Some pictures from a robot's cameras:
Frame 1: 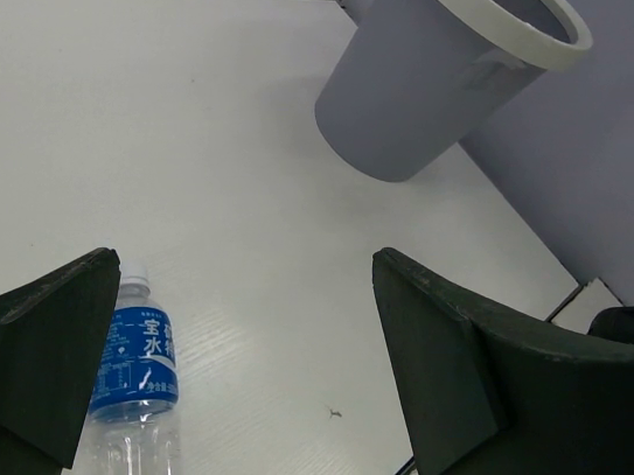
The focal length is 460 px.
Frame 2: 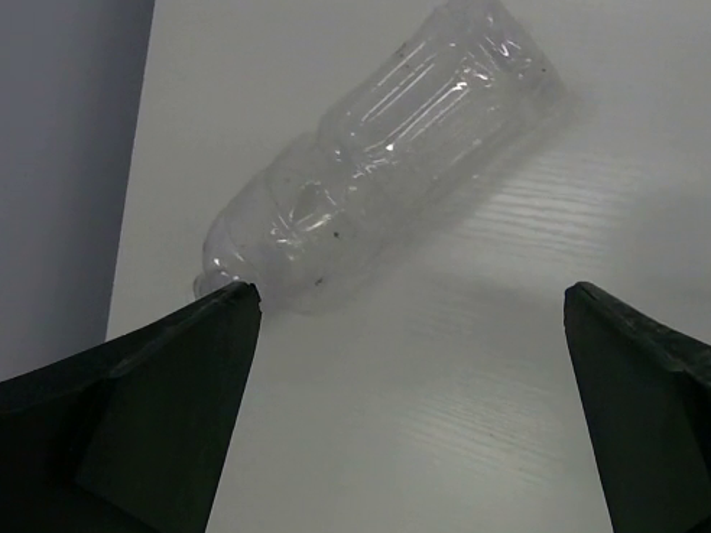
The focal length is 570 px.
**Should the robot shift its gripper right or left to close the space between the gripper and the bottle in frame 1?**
left

